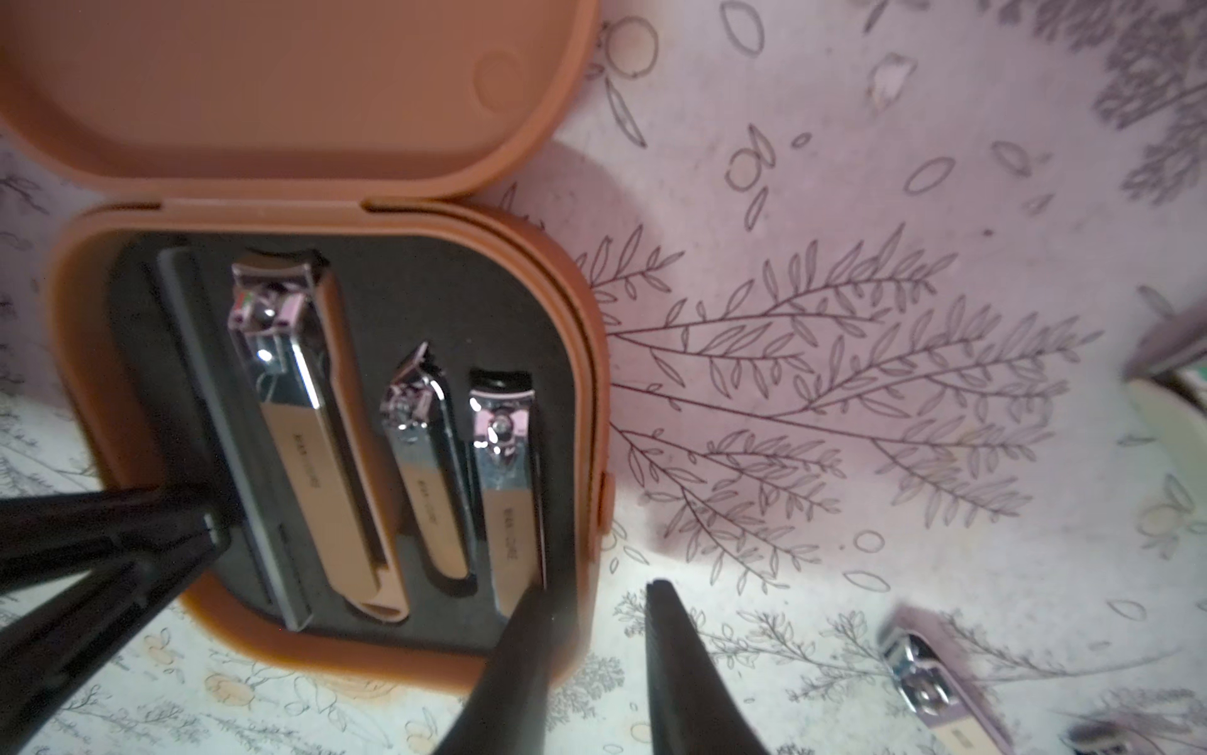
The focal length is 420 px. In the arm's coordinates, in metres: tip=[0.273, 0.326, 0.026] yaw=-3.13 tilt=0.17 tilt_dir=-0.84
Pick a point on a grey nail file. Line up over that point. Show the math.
Grey nail file: at (258, 473)
Where the gripper would land: (599, 609)
Error right in the picture ≈ -0.077 m
Error up in the picture ≈ 0.028 m
Picture right, in the arm's axes = (cos(yaw), sin(yaw)) = (cos(-3.13), sin(-3.13)) = (-1.000, -0.012)
Picture up, in the arm's axes = (-sin(yaw), cos(yaw)) = (0.012, -1.000)
Move = error right × picture right + error up × picture up = -0.077 × (-1.000, -0.012) + 0.028 × (0.012, -1.000) = (0.077, -0.027) m
Target = tip + move = (0.273, 0.326) + (0.077, -0.027) = (0.350, 0.299) m
Length of the move = √(0.077² + (-0.027)²) = 0.082 m
Already lined up (within 0.02 m)? 0.082 ≥ 0.02, so no
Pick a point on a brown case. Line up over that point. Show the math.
Brown case: at (299, 116)
Where the gripper would land: (599, 609)
Error right in the picture ≈ -0.054 m
Error up in the picture ≈ 0.094 m
Picture right, in the arm's axes = (cos(yaw), sin(yaw)) = (cos(-3.13), sin(-3.13)) = (-1.000, -0.012)
Picture up, in the arm's axes = (-sin(yaw), cos(yaw)) = (0.012, -1.000)
Move = error right × picture right + error up × picture up = -0.054 × (-1.000, -0.012) + 0.094 × (0.012, -1.000) = (0.055, -0.093) m
Target = tip + move = (0.273, 0.326) + (0.055, -0.093) = (0.328, 0.233) m
Length of the move = √(0.055² + (-0.093)²) = 0.108 m
Already lined up (within 0.02 m)? 0.108 ≥ 0.02, so no
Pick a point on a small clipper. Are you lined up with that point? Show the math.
Small clipper: at (505, 457)
Where the gripper would land: (599, 609)
Error right in the picture ≈ -0.019 m
Error up in the picture ≈ 0.036 m
Picture right, in the arm's axes = (cos(yaw), sin(yaw)) = (cos(-3.13), sin(-3.13)) = (-1.000, -0.012)
Picture up, in the arm's axes = (-sin(yaw), cos(yaw)) = (0.012, -1.000)
Move = error right × picture right + error up × picture up = -0.019 × (-1.000, -0.012) + 0.036 × (0.012, -1.000) = (0.019, -0.036) m
Target = tip + move = (0.273, 0.326) + (0.019, -0.036) = (0.292, 0.290) m
Length of the move = √(0.019² + (-0.036)²) = 0.041 m
Lined up (within 0.02 m)? 0.041 ≥ 0.02, so no
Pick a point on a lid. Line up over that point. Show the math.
Lid: at (215, 98)
Where the gripper would land: (599, 609)
Error right in the picture ≈ -0.069 m
Error up in the picture ≈ 0.097 m
Picture right, in the arm's axes = (cos(yaw), sin(yaw)) = (cos(-3.13), sin(-3.13)) = (-1.000, -0.012)
Picture up, in the arm's axes = (-sin(yaw), cos(yaw)) = (0.012, -1.000)
Move = error right × picture right + error up × picture up = -0.069 × (-1.000, -0.012) + 0.097 × (0.012, -1.000) = (0.070, -0.096) m
Target = tip + move = (0.273, 0.326) + (0.070, -0.096) = (0.343, 0.230) m
Length of the move = √(0.070² + (-0.096)²) = 0.119 m
Already lined up (within 0.02 m)? 0.119 ≥ 0.02, so no
